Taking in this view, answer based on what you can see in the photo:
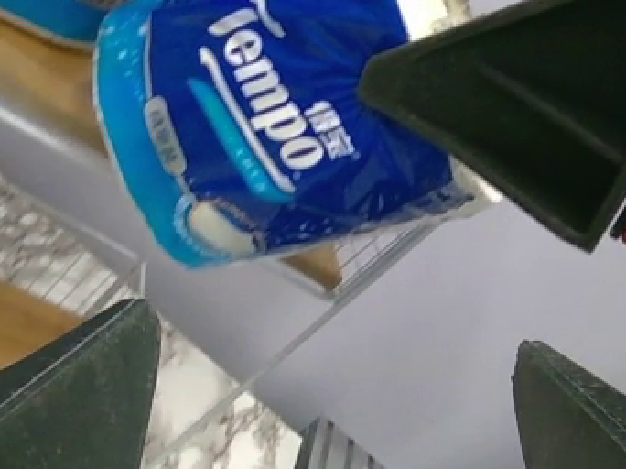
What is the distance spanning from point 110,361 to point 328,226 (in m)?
0.113

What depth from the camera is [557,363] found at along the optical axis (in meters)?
0.123

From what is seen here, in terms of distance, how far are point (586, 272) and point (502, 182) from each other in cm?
47.9

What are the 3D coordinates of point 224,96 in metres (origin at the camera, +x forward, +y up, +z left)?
(0.221, 0.041, 0.026)

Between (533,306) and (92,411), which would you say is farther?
(533,306)

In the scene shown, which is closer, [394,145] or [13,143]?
[394,145]

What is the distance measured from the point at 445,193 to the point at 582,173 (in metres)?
0.049

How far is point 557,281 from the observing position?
62.5 centimetres

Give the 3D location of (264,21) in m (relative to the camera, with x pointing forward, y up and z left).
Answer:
(0.215, 0.062, 0.014)

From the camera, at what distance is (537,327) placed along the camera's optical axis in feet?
2.119

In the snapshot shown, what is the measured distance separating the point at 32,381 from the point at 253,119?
129 millimetres

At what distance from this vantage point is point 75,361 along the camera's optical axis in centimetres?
11.5

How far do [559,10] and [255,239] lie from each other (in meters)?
0.118

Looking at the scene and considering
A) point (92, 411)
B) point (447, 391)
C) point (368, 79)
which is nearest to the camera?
point (92, 411)

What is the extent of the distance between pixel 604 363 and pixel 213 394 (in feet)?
1.192

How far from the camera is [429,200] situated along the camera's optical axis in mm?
218

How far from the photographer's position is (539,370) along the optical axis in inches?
4.92

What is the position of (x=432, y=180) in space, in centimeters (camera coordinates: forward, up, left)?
(21.3, 1.6, -3.6)

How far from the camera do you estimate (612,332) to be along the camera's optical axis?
0.638 m

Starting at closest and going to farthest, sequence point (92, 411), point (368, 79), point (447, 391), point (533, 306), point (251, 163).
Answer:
1. point (92, 411)
2. point (368, 79)
3. point (251, 163)
4. point (533, 306)
5. point (447, 391)

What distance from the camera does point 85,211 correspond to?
2.163 ft

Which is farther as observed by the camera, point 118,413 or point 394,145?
point 394,145

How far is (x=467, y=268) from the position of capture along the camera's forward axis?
2.071ft
